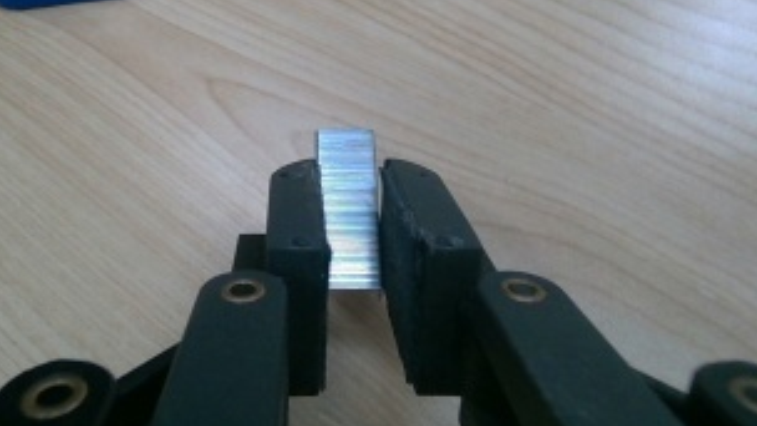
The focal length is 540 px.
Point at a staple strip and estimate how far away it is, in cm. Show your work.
Location: (349, 208)
Opposite edges: (344, 128), (360, 286)
Size in pixels = √((360 − 344)² + (286 − 128)²) = 159 px
Physical size ≈ 2.9 cm
Distance from the camera = focal length × physical size / size in pixels = 540 × 2.9 / 159 = 9.8 cm
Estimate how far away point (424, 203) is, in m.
0.083
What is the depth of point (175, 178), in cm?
13.6
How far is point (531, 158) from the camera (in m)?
0.133
